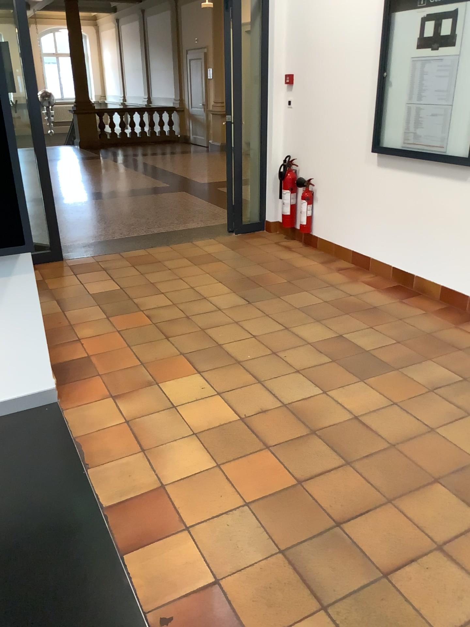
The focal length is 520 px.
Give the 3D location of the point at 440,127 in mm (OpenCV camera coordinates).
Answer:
(1407, -1220, 3545)

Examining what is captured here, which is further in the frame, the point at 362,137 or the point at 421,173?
the point at 362,137

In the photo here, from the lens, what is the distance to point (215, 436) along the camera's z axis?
2412 millimetres

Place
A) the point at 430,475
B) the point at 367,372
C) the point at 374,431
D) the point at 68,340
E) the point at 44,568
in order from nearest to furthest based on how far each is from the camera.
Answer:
1. the point at 44,568
2. the point at 430,475
3. the point at 374,431
4. the point at 367,372
5. the point at 68,340

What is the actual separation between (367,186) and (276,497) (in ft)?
9.91

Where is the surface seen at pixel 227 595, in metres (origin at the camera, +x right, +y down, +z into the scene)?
(-0.02, 0.92, 1.66)

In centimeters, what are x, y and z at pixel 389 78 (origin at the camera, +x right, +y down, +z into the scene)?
(115, -169, 387)

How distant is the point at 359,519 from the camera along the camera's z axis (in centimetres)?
194

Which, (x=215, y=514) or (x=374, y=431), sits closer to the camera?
(x=215, y=514)

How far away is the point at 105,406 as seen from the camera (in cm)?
262

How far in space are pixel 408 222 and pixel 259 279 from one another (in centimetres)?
124

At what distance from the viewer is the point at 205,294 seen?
158 inches

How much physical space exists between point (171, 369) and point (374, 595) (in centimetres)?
163

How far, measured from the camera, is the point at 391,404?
264 cm

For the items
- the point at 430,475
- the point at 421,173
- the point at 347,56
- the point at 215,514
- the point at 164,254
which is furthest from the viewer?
the point at 164,254

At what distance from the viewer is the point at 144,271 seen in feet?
14.6

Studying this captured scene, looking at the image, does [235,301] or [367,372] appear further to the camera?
[235,301]

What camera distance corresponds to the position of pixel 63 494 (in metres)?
2.06

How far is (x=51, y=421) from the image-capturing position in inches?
98.5

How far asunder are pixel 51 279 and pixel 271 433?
2.65 m

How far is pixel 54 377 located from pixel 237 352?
1060 mm

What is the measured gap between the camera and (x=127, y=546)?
1.83 m

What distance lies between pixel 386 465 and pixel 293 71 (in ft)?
13.2
